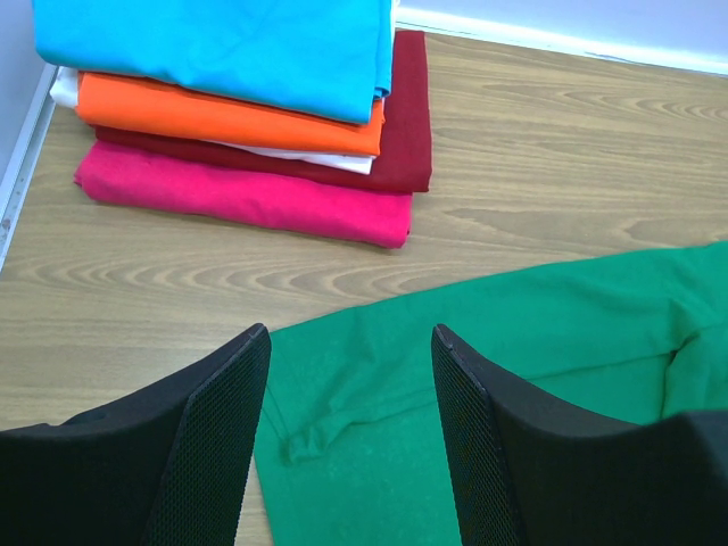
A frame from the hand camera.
dist the spot at pixel (388, 206) to the spot at pixel (168, 386) (centimetres) = 30.4
the spot at pixel (168, 386) observed depth (centimetres) = 9.4
lens-to-spot at pixel (424, 471) distance (centimetres) = 33.3
the spot at pixel (281, 48) or the spot at pixel (388, 206) farther away = spot at pixel (388, 206)
camera proximity the spot at pixel (655, 203) vs the spot at pixel (437, 309) = spot at pixel (437, 309)
camera depth of the spot at pixel (437, 439) (centimetres) = 34.3
